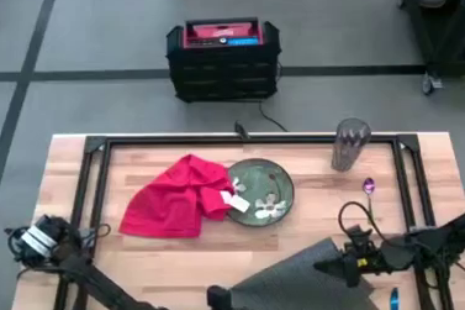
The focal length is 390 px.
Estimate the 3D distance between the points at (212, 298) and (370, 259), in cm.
35.7
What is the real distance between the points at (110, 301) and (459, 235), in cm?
68.0
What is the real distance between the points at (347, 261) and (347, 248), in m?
0.178
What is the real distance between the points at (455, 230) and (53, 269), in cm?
76.0
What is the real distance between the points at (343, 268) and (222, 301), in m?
0.285
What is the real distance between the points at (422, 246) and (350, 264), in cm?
17.2
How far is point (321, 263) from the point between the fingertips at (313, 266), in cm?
2.2
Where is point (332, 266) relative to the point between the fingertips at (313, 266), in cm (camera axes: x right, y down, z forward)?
3.8, -0.4, -2.3
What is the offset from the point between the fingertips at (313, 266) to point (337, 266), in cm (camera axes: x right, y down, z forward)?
4.9, -0.5, -2.6
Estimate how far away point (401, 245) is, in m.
0.793
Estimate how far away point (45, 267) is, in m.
0.639
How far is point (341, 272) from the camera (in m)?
0.893
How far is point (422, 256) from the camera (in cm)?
83.0
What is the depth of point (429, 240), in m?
0.838
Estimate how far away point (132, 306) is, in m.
0.684
